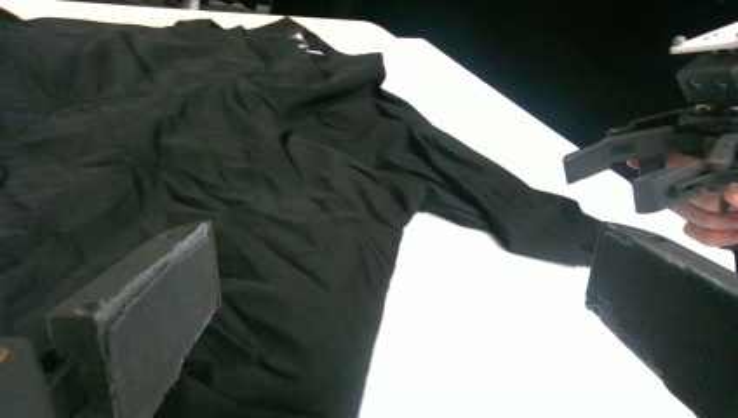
measured depth of the point at (61, 185): 17.7 centimetres.
lens-to-point at (709, 122) distance: 26.0 centimetres.
camera-to-point at (154, 51) distance: 26.9 centimetres.
nearer the camera, the point at (237, 378) or the point at (590, 168): The point at (237, 378).
the point at (408, 140) depth: 33.6 centimetres.
camera depth of the point at (444, 272): 24.0 centimetres.
the point at (590, 168) ↔ the point at (709, 122) distance: 7.8 centimetres.
